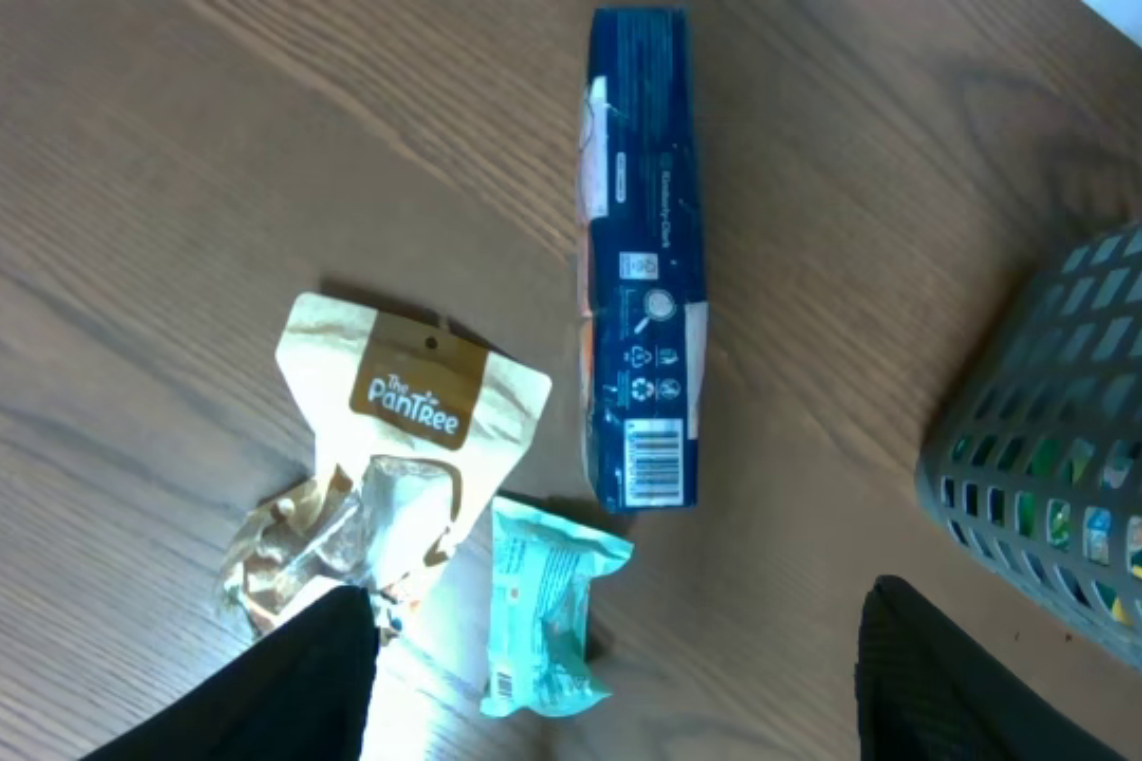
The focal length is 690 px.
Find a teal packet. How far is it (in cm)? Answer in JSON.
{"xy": [550, 552], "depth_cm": 39.3}
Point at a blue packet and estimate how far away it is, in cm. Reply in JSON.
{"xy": [646, 303], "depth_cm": 36.5}
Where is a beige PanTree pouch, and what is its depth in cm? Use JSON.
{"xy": [419, 404], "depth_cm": 38.1}
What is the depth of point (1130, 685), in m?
0.48
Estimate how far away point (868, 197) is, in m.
0.45
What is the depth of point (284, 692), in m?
0.07
